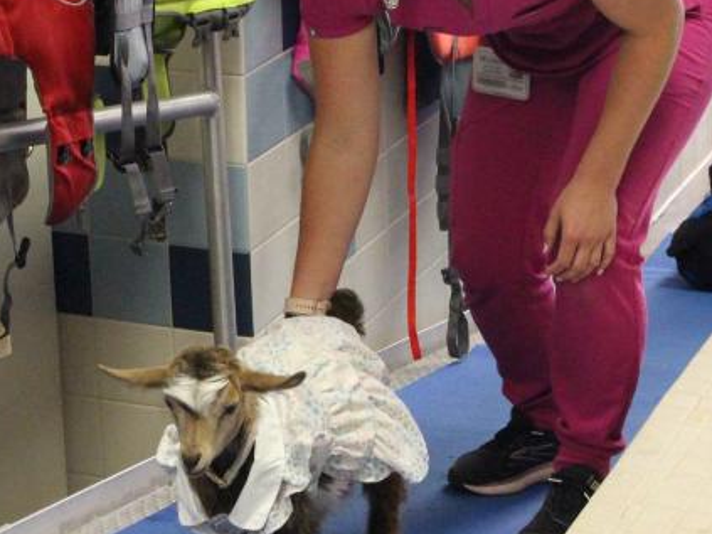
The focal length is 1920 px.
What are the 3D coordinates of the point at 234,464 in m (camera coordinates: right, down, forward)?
(-0.16, 0.26, 2.50)

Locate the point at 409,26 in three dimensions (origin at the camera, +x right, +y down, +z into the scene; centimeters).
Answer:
(8, -36, 290)

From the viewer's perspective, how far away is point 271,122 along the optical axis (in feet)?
12.4

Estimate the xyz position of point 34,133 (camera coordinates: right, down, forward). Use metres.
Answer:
(-0.50, -0.21, 3.00)

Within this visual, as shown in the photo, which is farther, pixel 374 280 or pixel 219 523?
pixel 374 280

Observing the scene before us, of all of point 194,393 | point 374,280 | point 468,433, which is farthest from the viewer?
point 374,280

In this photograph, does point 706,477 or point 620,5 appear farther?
point 620,5

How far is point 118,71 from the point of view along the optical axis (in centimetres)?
302

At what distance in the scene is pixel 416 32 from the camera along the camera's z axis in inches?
158

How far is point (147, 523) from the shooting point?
10.3 feet

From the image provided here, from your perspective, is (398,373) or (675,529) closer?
(675,529)

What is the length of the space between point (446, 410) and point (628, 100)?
1.11 metres

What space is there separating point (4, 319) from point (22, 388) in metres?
0.93

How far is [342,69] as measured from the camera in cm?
285

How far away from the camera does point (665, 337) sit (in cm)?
425

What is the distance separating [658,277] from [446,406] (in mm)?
1159

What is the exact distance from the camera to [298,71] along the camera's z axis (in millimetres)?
3848

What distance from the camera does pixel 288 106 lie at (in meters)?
3.86

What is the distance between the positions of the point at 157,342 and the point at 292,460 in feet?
4.48

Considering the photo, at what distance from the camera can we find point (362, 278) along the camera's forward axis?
13.7 ft

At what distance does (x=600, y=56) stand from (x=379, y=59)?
0.34 metres

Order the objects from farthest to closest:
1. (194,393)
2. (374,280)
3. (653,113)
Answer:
(374,280) > (653,113) > (194,393)

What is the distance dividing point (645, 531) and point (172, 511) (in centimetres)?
137
